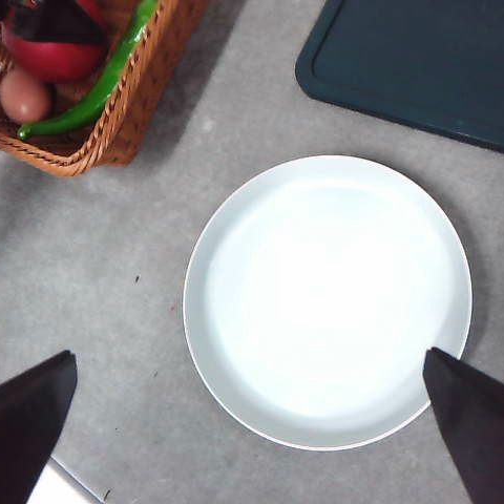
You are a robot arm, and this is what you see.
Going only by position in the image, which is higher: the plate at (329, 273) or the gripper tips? In the image, the plate at (329, 273) appears higher than the gripper tips.
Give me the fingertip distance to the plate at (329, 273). The straight-line distance between the gripper tips and the plate at (329, 273) is 19.6 centimetres.
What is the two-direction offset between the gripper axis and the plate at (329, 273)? To line the gripper up with the plate at (329, 273) in its own frame, it should move 5.2 centimetres right and 5.5 centimetres down.
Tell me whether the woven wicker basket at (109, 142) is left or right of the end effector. With the gripper as reference, the woven wicker basket at (109, 142) sits to the left.
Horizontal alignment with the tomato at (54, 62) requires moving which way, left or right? With respect to the fingers, the tomato at (54, 62) is located on the left.
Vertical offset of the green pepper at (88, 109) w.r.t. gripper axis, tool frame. The up/down move of the end effector in its own frame that lines it up with the green pepper at (88, 109) is 3.9 centimetres up.
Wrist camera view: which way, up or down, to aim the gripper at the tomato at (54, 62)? To point right at the tomato at (54, 62), the image-frame shift for the gripper is up.
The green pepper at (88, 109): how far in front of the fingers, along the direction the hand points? Looking down the gripper's axis, the fingertips are behind the green pepper at (88, 109) by 29.9 centimetres.
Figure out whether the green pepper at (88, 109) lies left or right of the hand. The green pepper at (88, 109) lies to the gripper's left.
